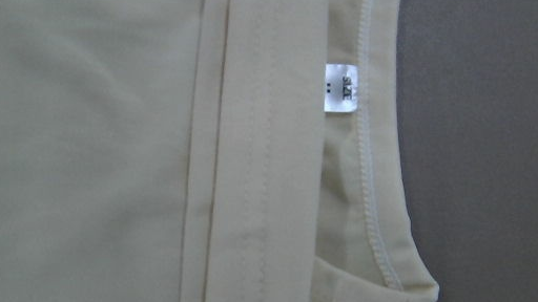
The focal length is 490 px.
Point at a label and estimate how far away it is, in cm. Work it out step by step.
Location: (342, 78)
Edge pixels: (325, 88), (356, 88)
Apparent size = 356 - 325 = 31 px
Actual size ≈ 1.2 cm
Depth = focal length * actual size / apparent size = 490 * 1.2 / 31 = 19.0 cm
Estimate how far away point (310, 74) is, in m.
0.184
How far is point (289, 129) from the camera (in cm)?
17.9
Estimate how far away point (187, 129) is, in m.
0.183
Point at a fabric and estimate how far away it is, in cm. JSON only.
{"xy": [164, 259], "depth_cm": 17.6}
